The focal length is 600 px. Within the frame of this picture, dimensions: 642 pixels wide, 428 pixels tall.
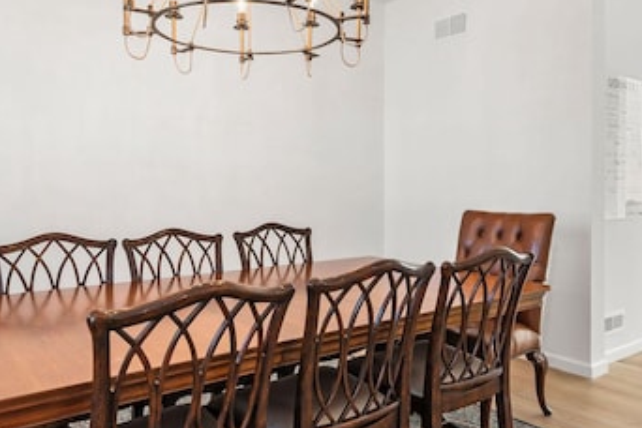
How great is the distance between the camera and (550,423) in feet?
9.83

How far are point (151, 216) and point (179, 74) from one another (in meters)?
0.93

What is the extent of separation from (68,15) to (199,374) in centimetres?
272

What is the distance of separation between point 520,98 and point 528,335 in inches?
67.4

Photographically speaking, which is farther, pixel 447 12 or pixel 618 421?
pixel 447 12

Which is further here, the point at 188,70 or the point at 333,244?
the point at 333,244

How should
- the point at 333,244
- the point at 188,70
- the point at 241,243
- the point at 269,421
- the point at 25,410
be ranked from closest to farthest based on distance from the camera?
the point at 25,410
the point at 269,421
the point at 241,243
the point at 188,70
the point at 333,244

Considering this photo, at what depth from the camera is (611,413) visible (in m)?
3.12

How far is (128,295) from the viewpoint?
228cm

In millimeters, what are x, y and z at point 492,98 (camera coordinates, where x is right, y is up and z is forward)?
(1182, 800, 4127)

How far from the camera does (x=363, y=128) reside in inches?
190

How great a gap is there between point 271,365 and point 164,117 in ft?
8.52

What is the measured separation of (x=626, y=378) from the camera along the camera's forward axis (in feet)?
12.1

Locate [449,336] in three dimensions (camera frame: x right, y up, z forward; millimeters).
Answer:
(598, -570, 2835)

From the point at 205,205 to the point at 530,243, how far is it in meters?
2.02

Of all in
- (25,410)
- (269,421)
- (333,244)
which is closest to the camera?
(25,410)

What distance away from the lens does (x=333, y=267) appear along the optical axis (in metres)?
3.02

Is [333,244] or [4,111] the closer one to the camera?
[4,111]

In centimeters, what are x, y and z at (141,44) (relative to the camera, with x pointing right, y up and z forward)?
(-110, 105, 362)

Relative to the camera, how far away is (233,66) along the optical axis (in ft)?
13.2

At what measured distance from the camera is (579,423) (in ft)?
9.83

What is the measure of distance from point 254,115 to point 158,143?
29.4 inches

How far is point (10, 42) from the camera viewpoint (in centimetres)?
316
